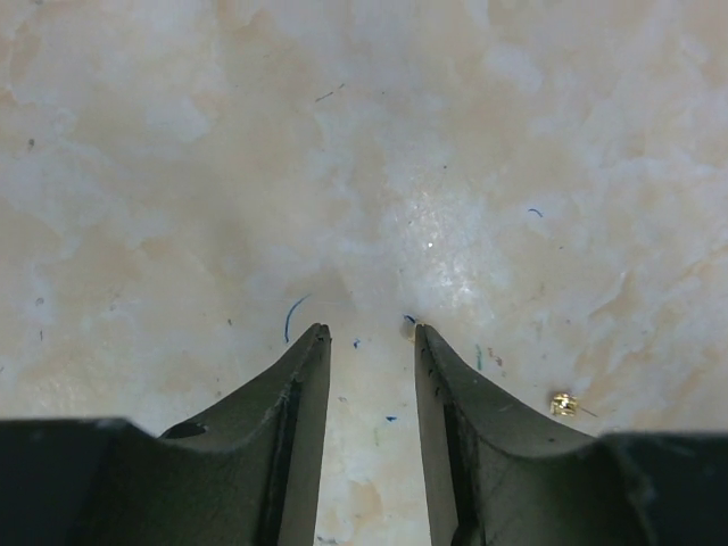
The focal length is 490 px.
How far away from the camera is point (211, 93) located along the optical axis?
0.176 meters

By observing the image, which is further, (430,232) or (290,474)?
(430,232)

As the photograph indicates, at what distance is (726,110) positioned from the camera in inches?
8.23

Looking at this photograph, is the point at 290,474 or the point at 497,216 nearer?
the point at 290,474

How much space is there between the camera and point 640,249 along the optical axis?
211mm

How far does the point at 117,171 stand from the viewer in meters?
0.174

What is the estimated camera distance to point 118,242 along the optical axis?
0.177 m

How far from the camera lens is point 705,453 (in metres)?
0.032

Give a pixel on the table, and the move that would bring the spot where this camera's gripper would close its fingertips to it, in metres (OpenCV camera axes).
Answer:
(165,171), offset (-0.073, -0.056, 0.028)

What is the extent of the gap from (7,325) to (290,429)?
5.86 inches

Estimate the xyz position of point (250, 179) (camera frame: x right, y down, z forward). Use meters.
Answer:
(-0.042, -0.035, 0.182)

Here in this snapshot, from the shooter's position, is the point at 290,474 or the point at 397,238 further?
the point at 397,238

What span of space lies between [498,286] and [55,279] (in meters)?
0.168

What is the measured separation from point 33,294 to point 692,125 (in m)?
0.270

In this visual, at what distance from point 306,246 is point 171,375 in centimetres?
7.1

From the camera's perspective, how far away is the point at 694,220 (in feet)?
0.699

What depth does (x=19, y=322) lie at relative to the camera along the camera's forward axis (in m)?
0.176

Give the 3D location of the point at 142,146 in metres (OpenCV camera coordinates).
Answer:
(-0.078, -0.045, 0.175)
